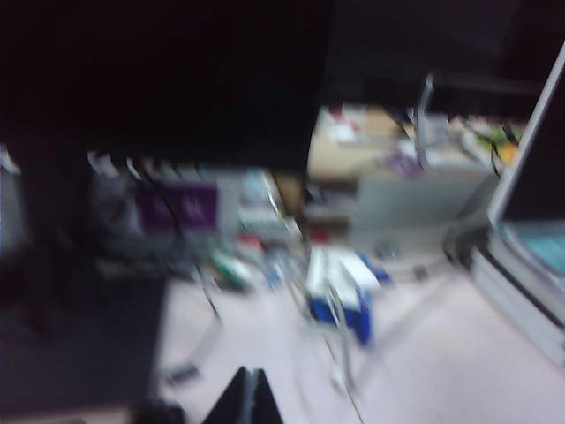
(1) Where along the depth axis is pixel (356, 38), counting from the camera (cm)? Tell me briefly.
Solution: It's 70.6 centimetres away.
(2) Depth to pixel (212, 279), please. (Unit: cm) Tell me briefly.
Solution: That's 63.2 centimetres.
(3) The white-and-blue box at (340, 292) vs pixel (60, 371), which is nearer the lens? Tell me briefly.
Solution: Pretty sure it's pixel (60, 371).
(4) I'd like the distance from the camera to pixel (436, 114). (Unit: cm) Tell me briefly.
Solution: Its depth is about 82.0 centimetres.
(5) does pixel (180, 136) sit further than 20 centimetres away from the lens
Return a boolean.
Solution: True
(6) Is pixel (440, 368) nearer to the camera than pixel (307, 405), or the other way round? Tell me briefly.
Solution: Closer: pixel (307, 405)
